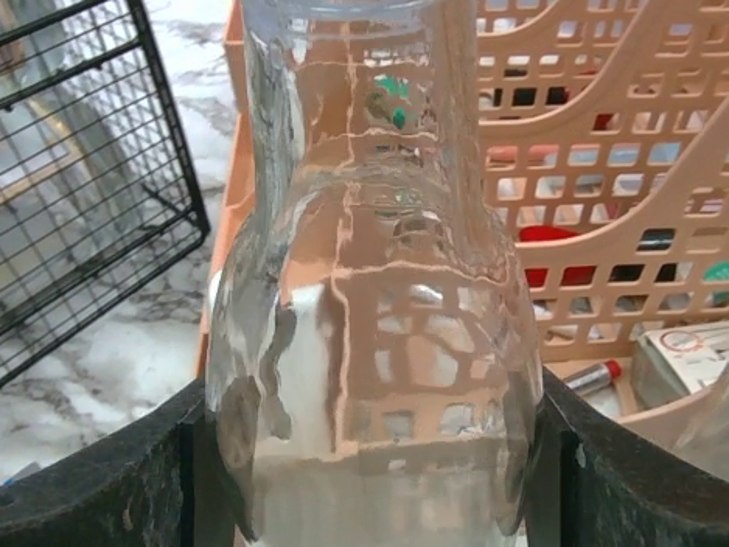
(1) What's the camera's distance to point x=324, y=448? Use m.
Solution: 0.099 metres
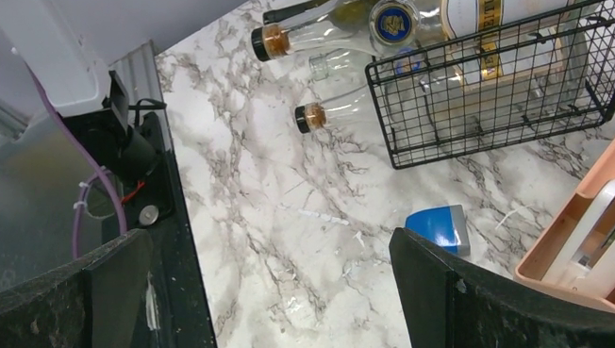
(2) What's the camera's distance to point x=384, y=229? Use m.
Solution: 0.407 metres
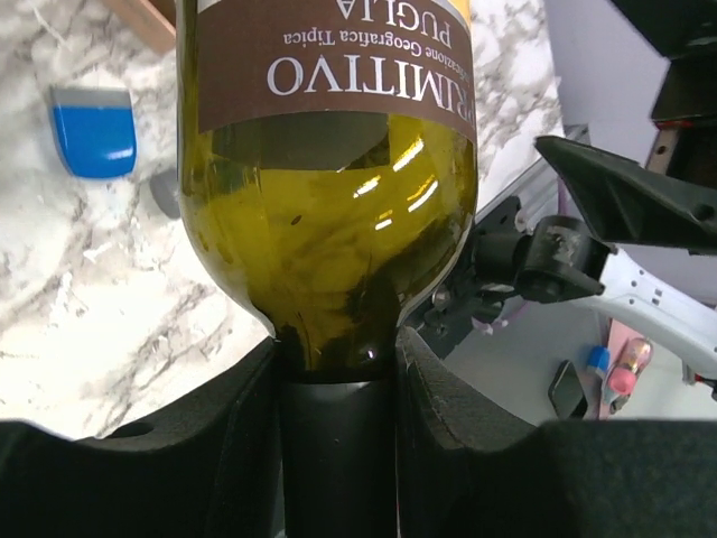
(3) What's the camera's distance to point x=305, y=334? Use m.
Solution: 0.104 metres
